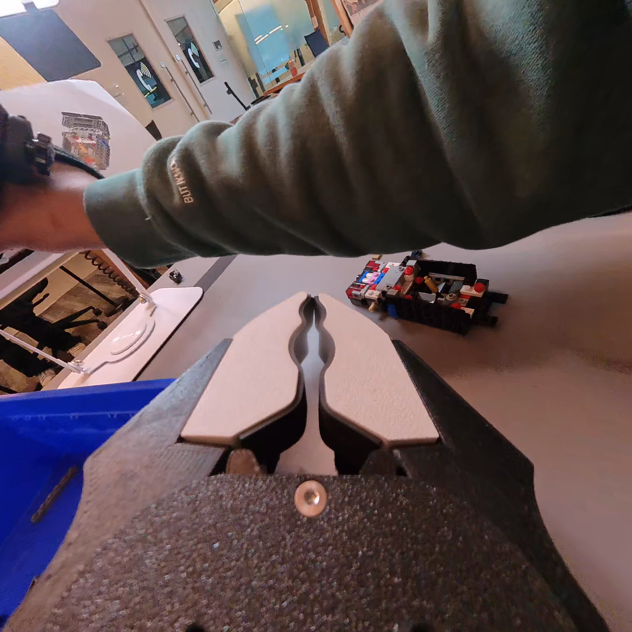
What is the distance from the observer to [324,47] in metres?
3.699

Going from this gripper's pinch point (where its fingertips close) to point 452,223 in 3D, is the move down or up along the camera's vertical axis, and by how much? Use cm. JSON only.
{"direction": "up", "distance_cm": 4.3}

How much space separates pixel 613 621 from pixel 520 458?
0.061 metres

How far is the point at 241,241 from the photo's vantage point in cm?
18.2

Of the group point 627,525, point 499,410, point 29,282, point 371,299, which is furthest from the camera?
point 29,282

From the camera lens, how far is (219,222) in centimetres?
16.9

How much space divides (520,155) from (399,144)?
5.2 centimetres

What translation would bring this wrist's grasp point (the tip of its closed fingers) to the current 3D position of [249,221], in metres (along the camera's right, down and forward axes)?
(-0.041, -0.050, 0.025)

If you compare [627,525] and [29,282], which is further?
[29,282]

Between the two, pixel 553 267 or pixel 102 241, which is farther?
pixel 553 267

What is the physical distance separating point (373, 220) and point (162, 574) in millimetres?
159

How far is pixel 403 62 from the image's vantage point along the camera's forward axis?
0.119m

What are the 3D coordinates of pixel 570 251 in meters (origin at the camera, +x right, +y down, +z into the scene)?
(0.209, -0.053, 0.218)

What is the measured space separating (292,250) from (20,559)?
1.149 feet

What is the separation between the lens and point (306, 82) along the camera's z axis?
14.0 cm

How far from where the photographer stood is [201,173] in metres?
0.157

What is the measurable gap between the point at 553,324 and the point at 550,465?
0.097 meters

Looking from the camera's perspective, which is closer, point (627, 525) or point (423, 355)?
point (627, 525)

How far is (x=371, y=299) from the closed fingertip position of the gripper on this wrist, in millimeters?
116

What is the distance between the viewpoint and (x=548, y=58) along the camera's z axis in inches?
3.70

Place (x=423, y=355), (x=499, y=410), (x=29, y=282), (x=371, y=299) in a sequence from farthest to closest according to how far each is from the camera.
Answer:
(x=29, y=282) → (x=371, y=299) → (x=423, y=355) → (x=499, y=410)

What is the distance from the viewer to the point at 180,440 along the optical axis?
0.204 feet

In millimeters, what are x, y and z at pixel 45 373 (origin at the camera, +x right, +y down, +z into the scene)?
(-2039, 431, 2002)

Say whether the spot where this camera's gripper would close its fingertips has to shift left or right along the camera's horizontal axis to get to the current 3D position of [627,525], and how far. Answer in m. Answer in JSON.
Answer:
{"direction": "right", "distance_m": 0.139}

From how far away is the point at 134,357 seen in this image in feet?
1.214

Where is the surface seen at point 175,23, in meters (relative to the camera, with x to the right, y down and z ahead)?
(-2.220, -4.615, 4.184)

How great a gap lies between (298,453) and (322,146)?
0.200 m
